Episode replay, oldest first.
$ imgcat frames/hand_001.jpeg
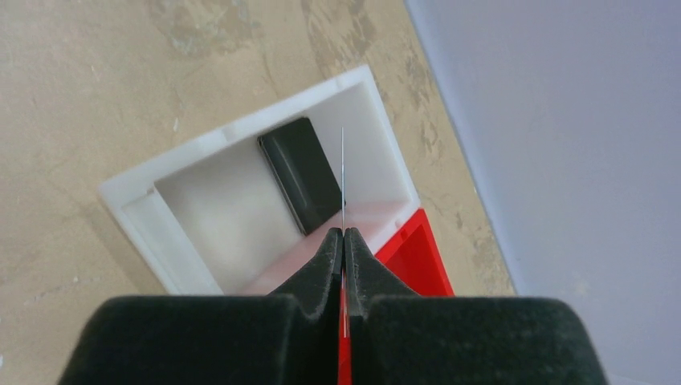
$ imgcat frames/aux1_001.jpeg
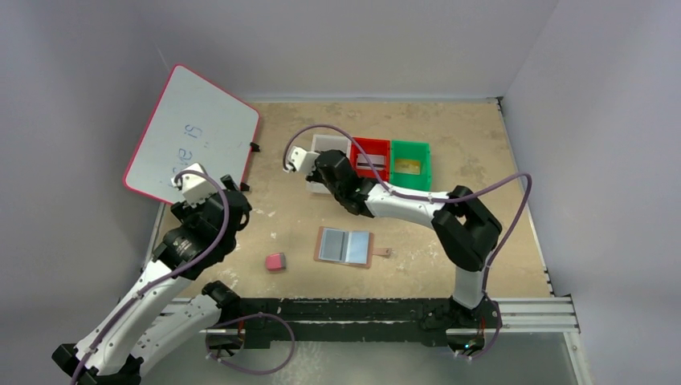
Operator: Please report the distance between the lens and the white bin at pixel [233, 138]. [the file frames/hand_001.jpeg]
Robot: 18.2 cm.
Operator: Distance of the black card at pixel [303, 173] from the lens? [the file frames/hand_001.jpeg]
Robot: 29.6 cm.
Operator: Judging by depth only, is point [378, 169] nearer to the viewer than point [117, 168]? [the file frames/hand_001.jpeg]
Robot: No.
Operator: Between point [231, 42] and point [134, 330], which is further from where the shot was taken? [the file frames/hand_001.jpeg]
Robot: Point [231, 42].
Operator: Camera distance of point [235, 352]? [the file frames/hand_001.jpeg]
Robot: 3.1 cm.
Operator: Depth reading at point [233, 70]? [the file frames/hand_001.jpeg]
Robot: 26.4 cm.
